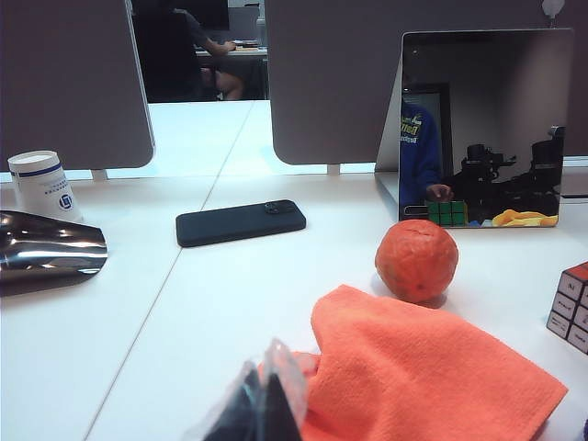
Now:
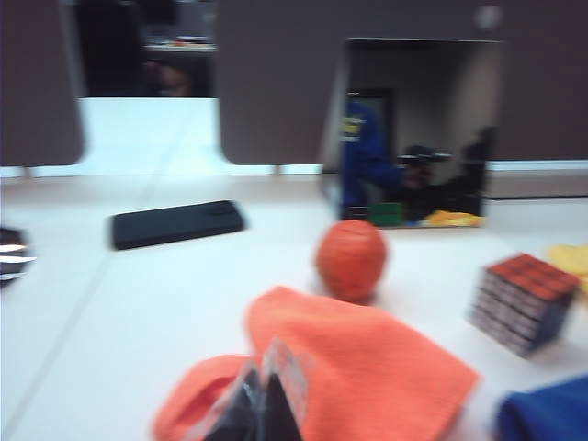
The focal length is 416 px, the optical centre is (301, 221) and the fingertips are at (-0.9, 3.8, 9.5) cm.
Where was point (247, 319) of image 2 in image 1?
[315, 318]
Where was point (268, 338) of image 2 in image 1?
[336, 338]
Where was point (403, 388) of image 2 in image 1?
[482, 396]
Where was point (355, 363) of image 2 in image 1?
[427, 367]
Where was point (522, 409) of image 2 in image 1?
out of view
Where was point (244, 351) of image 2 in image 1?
[311, 350]
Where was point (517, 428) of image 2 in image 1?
out of view
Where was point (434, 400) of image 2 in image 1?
[516, 411]
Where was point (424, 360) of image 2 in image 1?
[504, 368]
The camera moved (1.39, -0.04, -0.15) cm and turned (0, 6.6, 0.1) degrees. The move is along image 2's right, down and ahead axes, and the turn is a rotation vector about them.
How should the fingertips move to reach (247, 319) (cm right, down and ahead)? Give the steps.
In image 1: (315, 318)
Lens distortion: small
Corrected for the turn = (315, 318) rotated by (0, -6.6, -0.1) degrees = (267, 318)
Shift in x = 267 - 247 = 20 px
Pixels from centre = 267 - 301 = -34 px
Depth = (focal length * move right - pixels from centre * move ahead) / shift = (416 * 1.39 - (-34) * (-0.15)) / 20 = (578.24 - 5.1) / 20 = 573.14 / 20 = 28.7 cm
Right of the camera = (x - centre x) * depth / focal length = (247 - 301) * 28.7 / 416 = -3.7 cm
Down from the camera = (y - centre y) * depth / focal length = (319 - 221) * 28.7 / 416 = 6.8 cm
Offset = (right, down, depth) - fingertips = (-3.7, 6.8, 28.7) - (-0.9, 3.8, 9.5) = (-2.8, 3.0, 19.2) cm
Would closing now pinch that exact spot? no
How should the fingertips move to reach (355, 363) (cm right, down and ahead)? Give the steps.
In image 1: (427, 367)
Lens distortion: small
Corrected for the turn = (427, 367) rotated by (0, -6.6, -0.1) degrees = (376, 363)
Shift in x = 376 - 355 = 21 px
Pixels from centre = 376 - 301 = 75 px
Depth = (focal length * move right - pixels from centre * move ahead) / shift = (416 * 1.39 - 75 * (-0.15)) / 21 = (578.24 - (-11.25)) / 21 = 589.49 / 21 = 28.1 cm
Right of the camera = (x - centre x) * depth / focal length = (355 - 301) * 28.1 / 416 = 3.6 cm
Down from the camera = (y - centre y) * depth / focal length = (363 - 221) * 28.1 / 416 = 9.6 cm
Offset = (right, down, depth) - fingertips = (3.6, 9.6, 28.1) - (-0.9, 3.8, 9.5) = (4.5, 5.8, 18.6) cm
Would closing now pinch that exact spot? no
